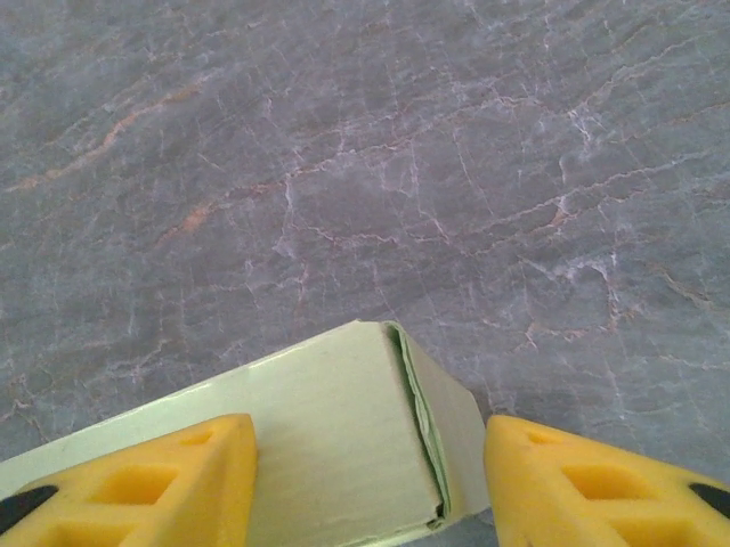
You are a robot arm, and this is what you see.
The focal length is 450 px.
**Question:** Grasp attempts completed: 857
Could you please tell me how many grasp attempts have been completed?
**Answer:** 857 grasp attempts have been completed.

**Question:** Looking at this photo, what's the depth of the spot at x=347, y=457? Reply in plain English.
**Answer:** The distance from the camera to the spot at x=347, y=457 comes out to 8.6 centimetres.

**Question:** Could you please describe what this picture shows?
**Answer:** A pale cardboard box lies on a grey, veined stone-look surface, with two yellow gripper fingers in the foreground.

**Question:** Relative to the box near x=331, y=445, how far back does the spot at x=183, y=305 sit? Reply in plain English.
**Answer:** How much farther the spot at x=183, y=305 is than the box near x=331, y=445 from the camera: 15.3 centimetres.

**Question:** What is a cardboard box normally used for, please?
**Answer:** Holding or packaging items

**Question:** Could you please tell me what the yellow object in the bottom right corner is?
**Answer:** A gripper finger

